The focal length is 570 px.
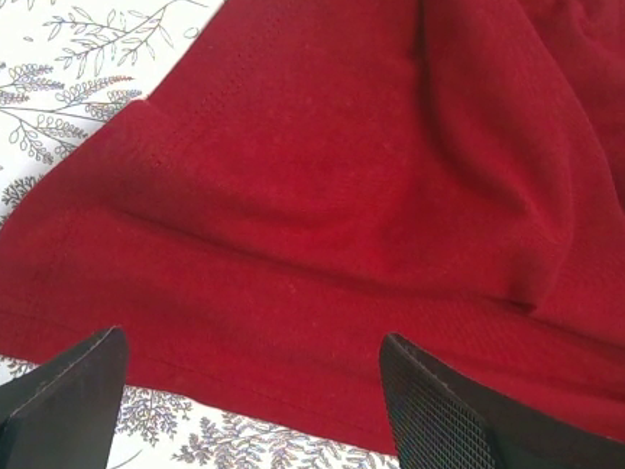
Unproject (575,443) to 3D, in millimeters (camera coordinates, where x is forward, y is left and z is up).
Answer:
(79, -36, -29)

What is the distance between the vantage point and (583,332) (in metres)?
0.298

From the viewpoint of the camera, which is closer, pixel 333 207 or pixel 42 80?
pixel 42 80

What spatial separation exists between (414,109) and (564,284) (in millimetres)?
116

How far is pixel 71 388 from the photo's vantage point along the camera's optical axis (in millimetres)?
102

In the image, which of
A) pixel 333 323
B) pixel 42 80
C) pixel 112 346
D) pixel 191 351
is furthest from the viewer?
pixel 333 323

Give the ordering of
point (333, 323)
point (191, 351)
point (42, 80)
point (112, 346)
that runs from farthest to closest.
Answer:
point (333, 323)
point (191, 351)
point (42, 80)
point (112, 346)

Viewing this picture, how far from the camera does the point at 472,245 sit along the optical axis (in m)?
0.247

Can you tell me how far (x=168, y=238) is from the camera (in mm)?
212

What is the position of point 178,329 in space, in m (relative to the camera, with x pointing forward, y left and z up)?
(0.220, 0.053, -0.038)

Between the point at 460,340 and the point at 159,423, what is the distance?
0.146 m

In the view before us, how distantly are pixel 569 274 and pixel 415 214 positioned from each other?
0.092m

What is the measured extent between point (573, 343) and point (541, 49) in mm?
148

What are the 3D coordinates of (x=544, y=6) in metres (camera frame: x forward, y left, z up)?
(0.279, -0.106, 0.104)

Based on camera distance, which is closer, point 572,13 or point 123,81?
point 123,81

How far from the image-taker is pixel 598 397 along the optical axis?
1.029 ft

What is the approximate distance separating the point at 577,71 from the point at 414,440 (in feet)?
0.729

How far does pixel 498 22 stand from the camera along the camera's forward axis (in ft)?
0.785

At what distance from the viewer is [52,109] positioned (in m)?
0.198

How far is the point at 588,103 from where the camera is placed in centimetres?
28.2

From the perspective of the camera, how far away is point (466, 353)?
0.918ft

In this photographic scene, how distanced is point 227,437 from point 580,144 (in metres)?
0.200

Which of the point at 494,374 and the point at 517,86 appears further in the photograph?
the point at 494,374
